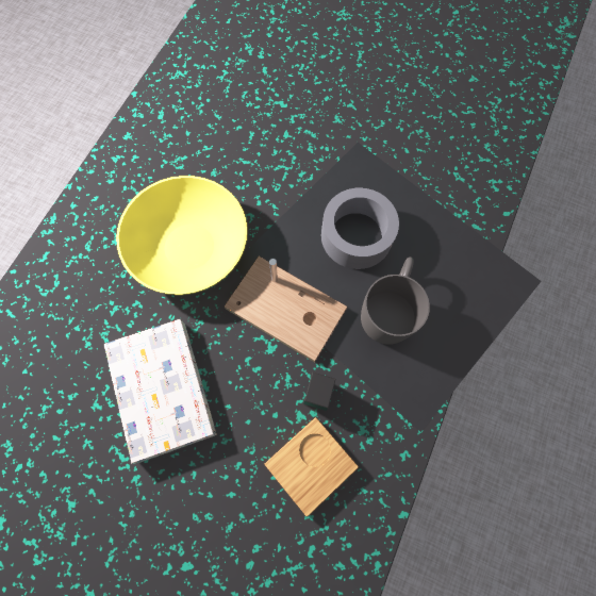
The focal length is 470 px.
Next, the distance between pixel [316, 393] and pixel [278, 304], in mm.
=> 139 mm
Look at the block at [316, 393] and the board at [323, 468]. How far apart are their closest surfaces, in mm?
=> 13 mm
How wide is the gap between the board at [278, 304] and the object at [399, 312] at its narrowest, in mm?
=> 20 mm
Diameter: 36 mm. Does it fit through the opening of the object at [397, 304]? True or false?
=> True
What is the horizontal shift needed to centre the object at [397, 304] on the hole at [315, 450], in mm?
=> 207 mm
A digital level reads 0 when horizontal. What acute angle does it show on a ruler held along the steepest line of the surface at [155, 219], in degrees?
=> 39 deg
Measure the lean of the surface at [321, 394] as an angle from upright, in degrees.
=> 90 deg
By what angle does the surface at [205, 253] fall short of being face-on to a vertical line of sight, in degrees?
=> 0 deg
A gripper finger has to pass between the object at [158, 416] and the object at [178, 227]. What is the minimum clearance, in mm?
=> 34 mm
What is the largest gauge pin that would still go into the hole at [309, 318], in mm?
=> 20 mm
